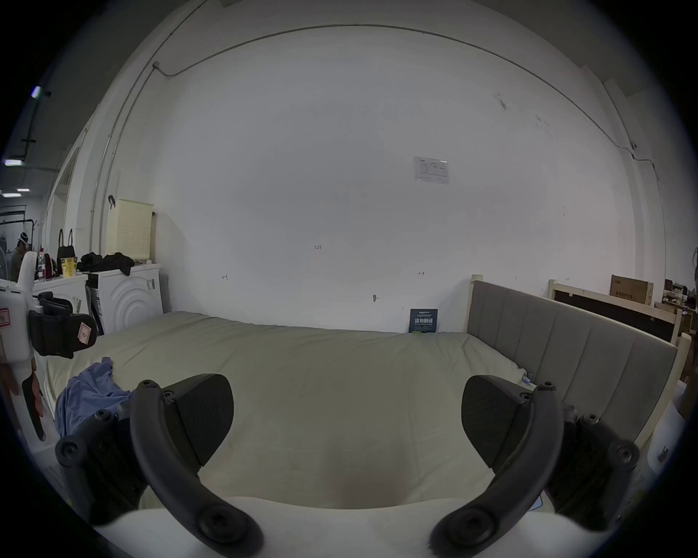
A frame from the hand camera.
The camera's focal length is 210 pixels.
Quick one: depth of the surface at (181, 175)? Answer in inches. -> 45.7
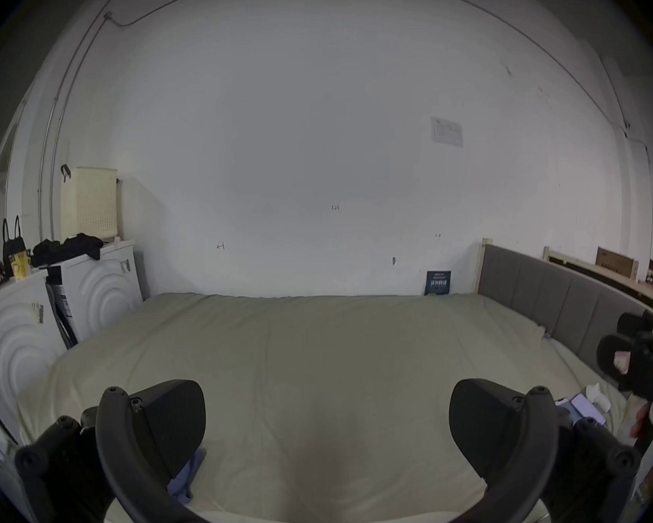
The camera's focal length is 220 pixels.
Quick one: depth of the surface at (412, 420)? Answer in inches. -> 15.1
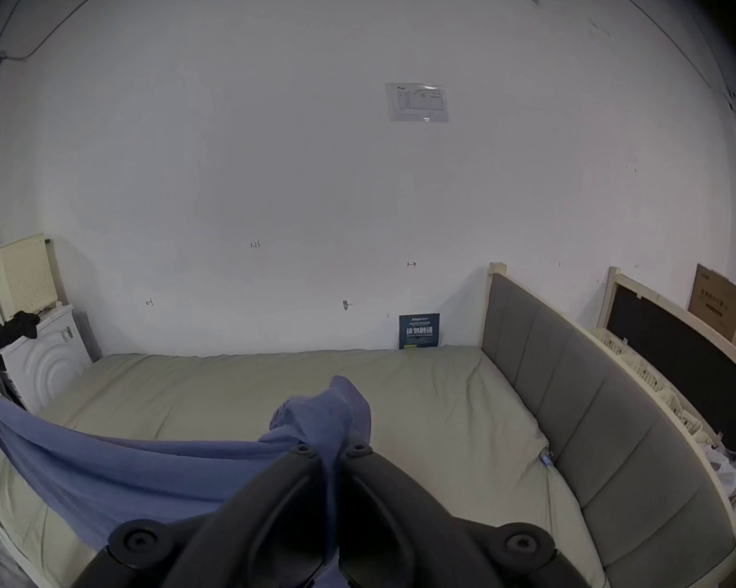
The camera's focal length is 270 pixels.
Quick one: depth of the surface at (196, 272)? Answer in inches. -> 40.1
